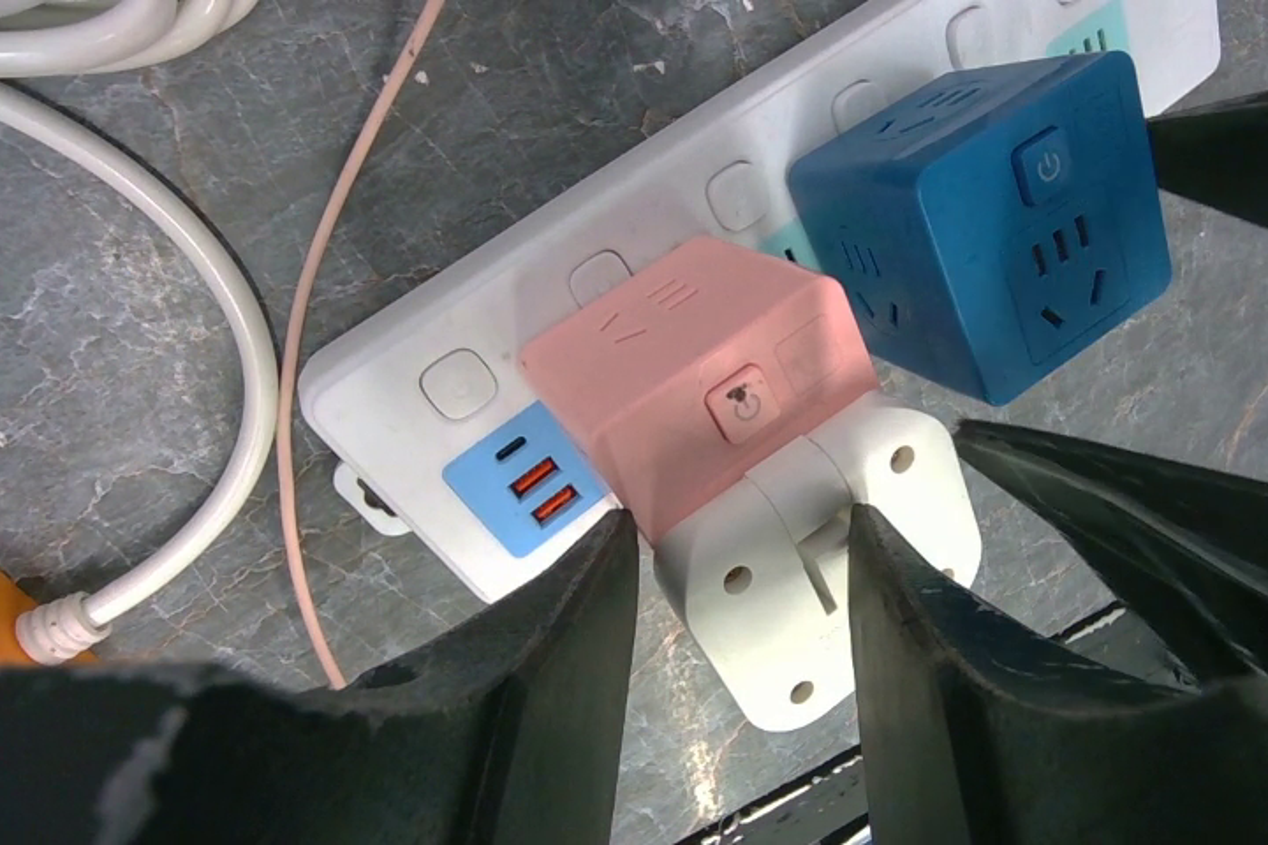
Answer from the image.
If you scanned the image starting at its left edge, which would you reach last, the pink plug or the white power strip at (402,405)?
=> the pink plug
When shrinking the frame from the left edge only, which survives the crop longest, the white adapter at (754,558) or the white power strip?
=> the white adapter
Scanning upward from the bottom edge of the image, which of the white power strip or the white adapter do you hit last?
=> the white power strip
